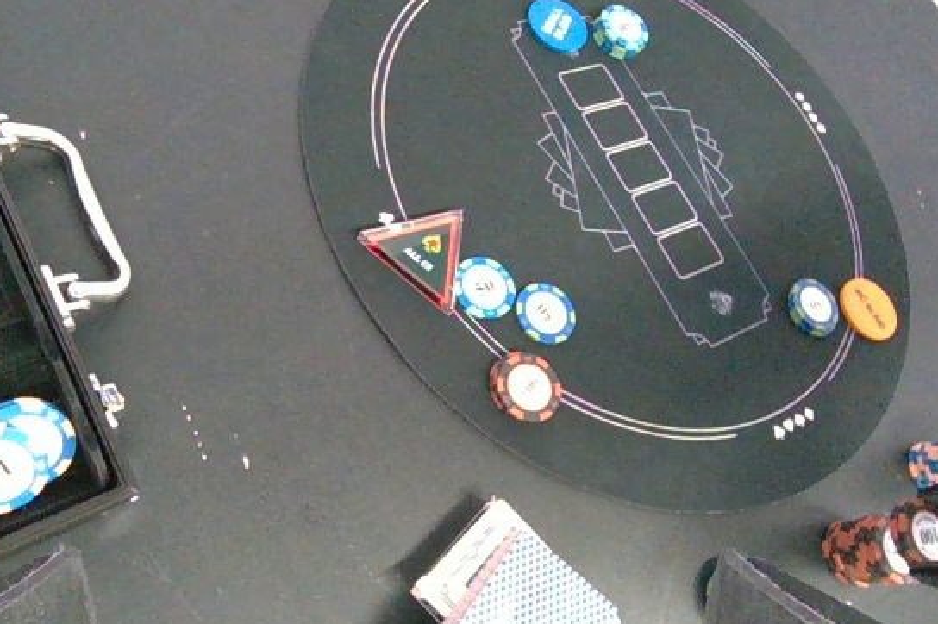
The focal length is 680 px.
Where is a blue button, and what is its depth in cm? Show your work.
Position in the image: (559, 28)
Endpoints: (534, 2), (579, 47)
Size in the image = √((579 - 534)² + (47 - 2)²) = 64 px
Real size ≈ 4.8 cm
Distance = focal length · real size / size in the image = 680 · 4.8 / 64 = 51.0 cm
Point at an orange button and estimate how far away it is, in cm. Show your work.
Position in the image: (866, 304)
Endpoints: (845, 285), (892, 333)
Size in the image = √((892 - 845)² + (333 - 285)²) = 67 px
Real size ≈ 5.0 cm
Distance = focal length · real size / size in the image = 680 · 5.0 / 67 = 50.7 cm
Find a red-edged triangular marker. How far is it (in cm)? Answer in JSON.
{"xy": [421, 245], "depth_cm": 40.5}
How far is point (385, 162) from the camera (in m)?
0.422
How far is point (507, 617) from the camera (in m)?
0.314
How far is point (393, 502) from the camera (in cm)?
35.5
